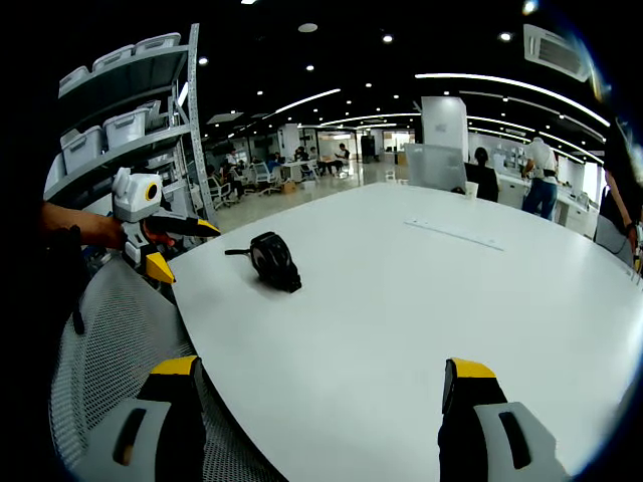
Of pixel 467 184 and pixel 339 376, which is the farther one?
pixel 467 184

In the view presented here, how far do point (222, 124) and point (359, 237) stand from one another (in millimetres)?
6143

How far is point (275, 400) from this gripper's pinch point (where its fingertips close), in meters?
0.118

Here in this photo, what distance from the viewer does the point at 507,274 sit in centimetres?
30.8

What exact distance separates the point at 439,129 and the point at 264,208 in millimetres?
3726

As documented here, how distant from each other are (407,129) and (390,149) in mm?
749

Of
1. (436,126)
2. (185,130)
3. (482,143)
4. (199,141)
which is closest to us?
(185,130)

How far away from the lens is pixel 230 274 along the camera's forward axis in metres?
0.409

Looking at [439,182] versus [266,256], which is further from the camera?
[439,182]

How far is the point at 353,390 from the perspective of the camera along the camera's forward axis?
0.610ft

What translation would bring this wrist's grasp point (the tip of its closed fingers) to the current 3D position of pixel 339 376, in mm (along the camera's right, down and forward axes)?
(11, 69, 78)

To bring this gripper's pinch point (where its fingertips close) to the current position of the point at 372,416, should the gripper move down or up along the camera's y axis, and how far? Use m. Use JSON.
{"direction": "down", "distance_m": 0.092}

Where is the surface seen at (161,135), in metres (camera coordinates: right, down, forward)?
(-0.770, -0.565, 0.651)

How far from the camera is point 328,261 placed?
0.415m

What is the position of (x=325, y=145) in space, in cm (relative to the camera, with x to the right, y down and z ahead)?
(-1.5, -285.0, 497.8)

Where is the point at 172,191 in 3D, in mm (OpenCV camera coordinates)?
(-885, -370, 955)

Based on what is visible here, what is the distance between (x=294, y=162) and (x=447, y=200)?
15.919 ft

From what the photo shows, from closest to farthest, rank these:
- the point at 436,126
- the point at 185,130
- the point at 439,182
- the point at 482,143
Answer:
the point at 185,130
the point at 439,182
the point at 436,126
the point at 482,143

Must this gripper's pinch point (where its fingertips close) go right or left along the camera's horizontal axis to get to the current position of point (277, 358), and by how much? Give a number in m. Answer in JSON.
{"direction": "left", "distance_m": 0.061}

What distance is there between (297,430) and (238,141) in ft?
20.342

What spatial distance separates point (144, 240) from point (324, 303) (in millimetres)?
277

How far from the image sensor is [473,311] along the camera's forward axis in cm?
25.1

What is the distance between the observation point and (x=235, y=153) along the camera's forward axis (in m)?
4.858

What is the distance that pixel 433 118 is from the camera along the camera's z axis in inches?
124.69

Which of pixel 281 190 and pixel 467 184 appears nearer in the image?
pixel 467 184

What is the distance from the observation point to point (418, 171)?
1.137m

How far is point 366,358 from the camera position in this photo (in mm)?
219
